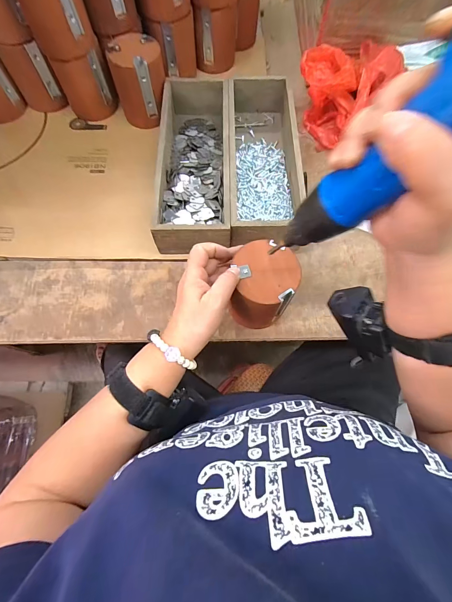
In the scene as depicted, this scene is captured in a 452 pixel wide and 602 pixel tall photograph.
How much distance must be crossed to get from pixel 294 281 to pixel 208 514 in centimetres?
22.8

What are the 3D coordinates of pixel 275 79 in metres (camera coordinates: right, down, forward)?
(0.078, -0.350, 0.472)

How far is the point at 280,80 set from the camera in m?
0.473

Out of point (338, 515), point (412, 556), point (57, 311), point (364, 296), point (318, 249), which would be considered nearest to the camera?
point (412, 556)

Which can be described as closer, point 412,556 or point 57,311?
point 412,556

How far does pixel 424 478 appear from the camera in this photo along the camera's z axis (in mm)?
173

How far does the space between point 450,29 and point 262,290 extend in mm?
227

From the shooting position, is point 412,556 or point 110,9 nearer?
point 412,556

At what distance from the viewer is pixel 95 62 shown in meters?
0.452

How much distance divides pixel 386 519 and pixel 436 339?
0.114m

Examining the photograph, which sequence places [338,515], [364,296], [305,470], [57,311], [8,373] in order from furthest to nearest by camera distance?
[8,373] > [57,311] > [364,296] > [305,470] > [338,515]

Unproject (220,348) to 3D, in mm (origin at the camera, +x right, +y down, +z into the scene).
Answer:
(-19, 167, 1061)

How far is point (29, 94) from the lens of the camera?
501mm

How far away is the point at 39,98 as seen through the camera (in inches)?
19.74

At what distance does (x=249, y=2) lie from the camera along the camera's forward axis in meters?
0.520

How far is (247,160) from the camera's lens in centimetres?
48.0

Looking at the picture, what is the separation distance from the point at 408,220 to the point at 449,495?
150 mm

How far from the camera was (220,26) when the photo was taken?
0.503 metres

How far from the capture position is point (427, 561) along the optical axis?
0.416 ft

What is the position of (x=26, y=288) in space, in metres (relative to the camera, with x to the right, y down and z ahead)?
(-0.281, -0.018, 0.421)

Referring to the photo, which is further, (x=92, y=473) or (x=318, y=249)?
(x=318, y=249)

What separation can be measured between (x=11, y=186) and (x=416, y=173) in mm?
543

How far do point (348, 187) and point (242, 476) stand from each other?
0.182 metres
